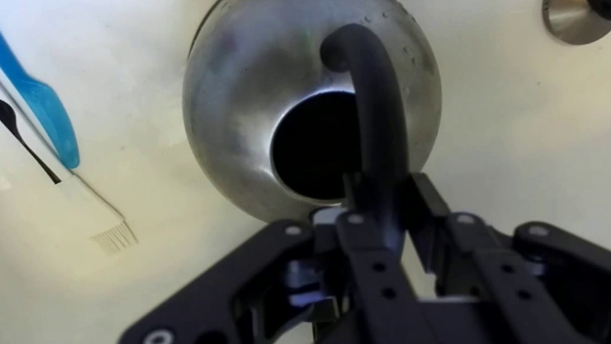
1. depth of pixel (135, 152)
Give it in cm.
37.1 cm
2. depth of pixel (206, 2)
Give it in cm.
32.4 cm
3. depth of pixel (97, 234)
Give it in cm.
39.7 cm
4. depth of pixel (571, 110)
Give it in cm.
41.6 cm
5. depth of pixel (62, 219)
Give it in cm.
38.4 cm
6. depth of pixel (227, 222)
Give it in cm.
41.4 cm
